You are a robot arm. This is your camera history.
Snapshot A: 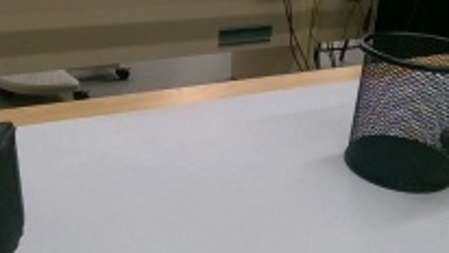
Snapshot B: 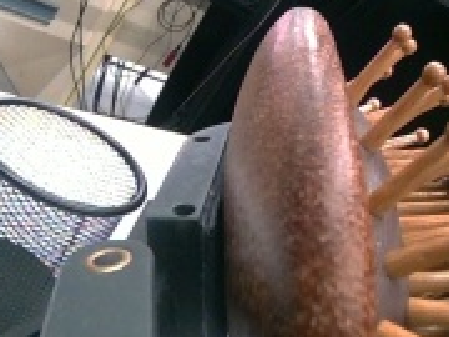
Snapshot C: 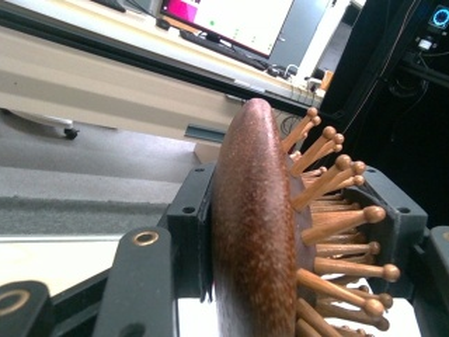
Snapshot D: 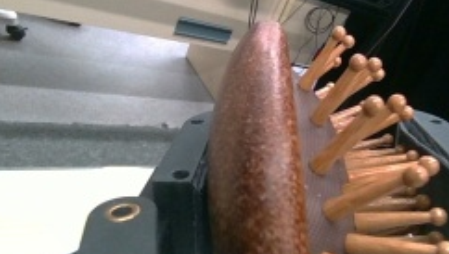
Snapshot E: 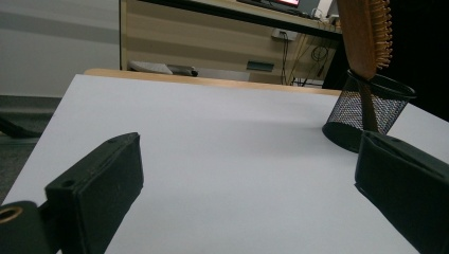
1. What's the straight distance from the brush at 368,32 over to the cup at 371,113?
4.1 inches.
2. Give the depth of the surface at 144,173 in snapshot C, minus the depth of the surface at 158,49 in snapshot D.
-14.3 inches.
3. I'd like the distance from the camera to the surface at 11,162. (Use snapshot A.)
3.3 inches.
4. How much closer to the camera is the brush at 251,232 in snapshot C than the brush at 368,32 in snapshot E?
7.1 inches.
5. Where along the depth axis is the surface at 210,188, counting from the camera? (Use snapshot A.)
13.7 inches.
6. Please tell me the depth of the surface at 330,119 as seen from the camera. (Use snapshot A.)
18.6 inches.
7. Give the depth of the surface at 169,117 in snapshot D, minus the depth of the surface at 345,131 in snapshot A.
45.9 inches.
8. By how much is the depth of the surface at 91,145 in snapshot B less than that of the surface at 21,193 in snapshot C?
37.8 inches.
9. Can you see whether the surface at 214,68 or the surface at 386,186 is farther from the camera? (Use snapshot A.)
The surface at 214,68.
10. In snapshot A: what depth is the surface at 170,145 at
15.9 inches.
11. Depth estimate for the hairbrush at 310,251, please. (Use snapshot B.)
2.6 inches.
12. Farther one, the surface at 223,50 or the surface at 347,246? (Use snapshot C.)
The surface at 223,50.
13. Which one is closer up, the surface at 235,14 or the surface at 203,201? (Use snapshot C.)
The surface at 203,201.
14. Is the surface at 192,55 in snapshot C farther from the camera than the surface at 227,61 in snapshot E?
No.
